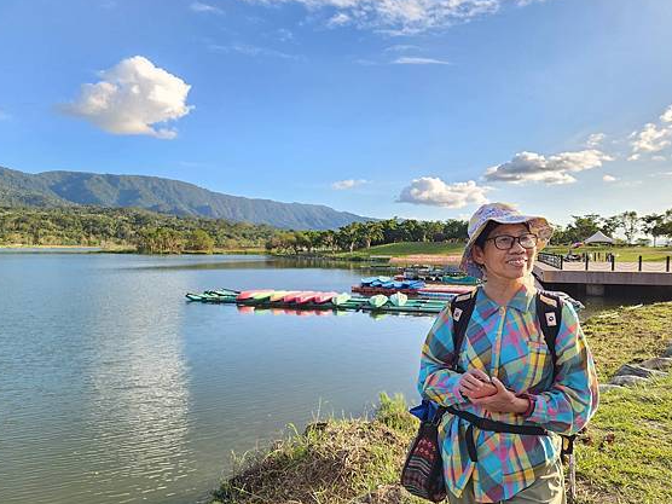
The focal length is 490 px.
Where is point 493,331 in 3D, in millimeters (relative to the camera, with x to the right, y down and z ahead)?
(607, 308, 1886)

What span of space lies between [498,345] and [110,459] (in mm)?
7288

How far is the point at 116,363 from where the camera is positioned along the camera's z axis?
45.0 feet

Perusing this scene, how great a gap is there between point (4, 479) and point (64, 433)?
1697mm

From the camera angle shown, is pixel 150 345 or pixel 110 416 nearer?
pixel 110 416

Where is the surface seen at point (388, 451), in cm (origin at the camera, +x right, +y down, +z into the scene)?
(54, 203, 500)

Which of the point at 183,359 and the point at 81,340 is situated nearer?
the point at 183,359

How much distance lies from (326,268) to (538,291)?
184 feet

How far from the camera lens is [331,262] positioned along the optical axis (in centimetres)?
7239

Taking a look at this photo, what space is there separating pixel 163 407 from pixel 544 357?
9305 mm

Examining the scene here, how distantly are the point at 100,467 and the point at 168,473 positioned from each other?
3.67 feet

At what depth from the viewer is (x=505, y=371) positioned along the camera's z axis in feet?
6.10

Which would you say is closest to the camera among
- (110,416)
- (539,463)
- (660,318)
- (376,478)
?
(539,463)

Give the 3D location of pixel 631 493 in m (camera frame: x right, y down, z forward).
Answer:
(2.09, 1.71, 3.44)

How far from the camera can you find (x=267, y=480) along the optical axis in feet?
17.3

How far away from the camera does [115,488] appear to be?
254 inches

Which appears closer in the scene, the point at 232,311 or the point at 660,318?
the point at 660,318

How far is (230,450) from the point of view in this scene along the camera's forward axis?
7516mm

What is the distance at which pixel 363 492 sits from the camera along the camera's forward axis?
160 inches

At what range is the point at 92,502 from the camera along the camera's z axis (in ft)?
20.2

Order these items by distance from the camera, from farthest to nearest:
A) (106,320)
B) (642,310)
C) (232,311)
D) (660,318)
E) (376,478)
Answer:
(232,311)
(106,320)
(642,310)
(660,318)
(376,478)

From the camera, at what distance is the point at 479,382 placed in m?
1.74

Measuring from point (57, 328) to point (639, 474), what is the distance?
20.0 metres
